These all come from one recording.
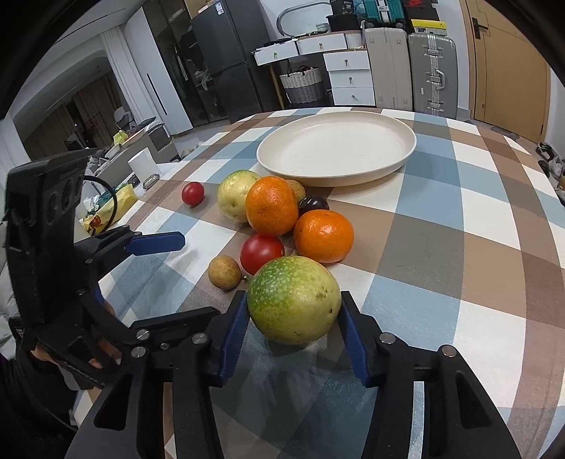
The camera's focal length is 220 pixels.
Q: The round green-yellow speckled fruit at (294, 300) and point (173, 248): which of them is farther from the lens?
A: point (173, 248)
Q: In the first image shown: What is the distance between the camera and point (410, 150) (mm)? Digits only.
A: 201
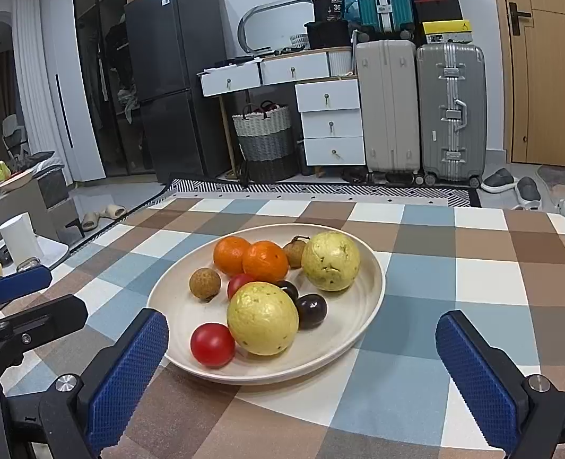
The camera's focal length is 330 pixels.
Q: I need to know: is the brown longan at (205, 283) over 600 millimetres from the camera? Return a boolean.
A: false
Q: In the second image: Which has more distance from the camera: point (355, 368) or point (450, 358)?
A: point (355, 368)
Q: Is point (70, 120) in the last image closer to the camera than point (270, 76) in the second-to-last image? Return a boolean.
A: false
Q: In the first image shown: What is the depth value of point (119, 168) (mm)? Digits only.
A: 927
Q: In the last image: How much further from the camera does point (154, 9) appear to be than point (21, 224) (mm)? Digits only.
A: 1109
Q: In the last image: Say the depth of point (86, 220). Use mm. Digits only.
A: 1879
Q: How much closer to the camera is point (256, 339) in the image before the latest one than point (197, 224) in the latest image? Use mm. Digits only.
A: 337
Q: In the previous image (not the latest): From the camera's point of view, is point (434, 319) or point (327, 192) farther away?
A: point (327, 192)
